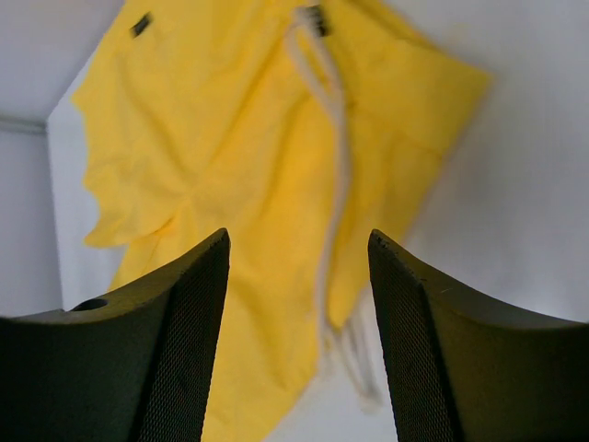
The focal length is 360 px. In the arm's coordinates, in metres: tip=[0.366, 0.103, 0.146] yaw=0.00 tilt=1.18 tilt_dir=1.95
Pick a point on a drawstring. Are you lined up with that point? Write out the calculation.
Drawstring: at (306, 18)
Where the gripper would land if lowered vertically: (436, 251)
Offset right in the picture ≈ -0.093 m
Offset up in the picture ≈ 0.205 m
Picture right, in the arm's axes = (cos(yaw), sin(yaw)) = (cos(0.00), sin(0.00)) = (1.000, 0.000)
Picture up, in the arm's axes = (-sin(yaw), cos(yaw)) = (0.000, 1.000)
Move = offset right * picture right + offset up * picture up = -0.093 * (1.000, 0.000) + 0.205 * (0.000, 1.000) = (-0.093, 0.205) m
Target = tip + move = (0.366, 0.103) + (-0.093, 0.205) = (0.273, 0.308) m
Length of the move = sqrt((-0.093)^2 + 0.205^2) = 0.225 m
Lined up (within 0.02 m)? 0.225 >= 0.02, so no
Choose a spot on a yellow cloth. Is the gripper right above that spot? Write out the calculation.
Yellow cloth: at (209, 133)
Where the gripper would land if lowered vertically: (436, 251)
Offset right in the picture ≈ -0.232 m
Offset up in the picture ≈ 0.134 m
Picture right, in the arm's axes = (cos(yaw), sin(yaw)) = (cos(0.00), sin(0.00)) = (1.000, 0.000)
Picture up, in the arm's axes = (-sin(yaw), cos(yaw)) = (0.000, 1.000)
Move = offset right * picture right + offset up * picture up = -0.232 * (1.000, 0.000) + 0.134 * (0.000, 1.000) = (-0.232, 0.134) m
Target = tip + move = (0.366, 0.103) + (-0.232, 0.134) = (0.134, 0.237) m
Length of the move = sqrt((-0.232)^2 + 0.134^2) = 0.268 m
Lined up (within 0.02 m)? 0.268 >= 0.02, so no
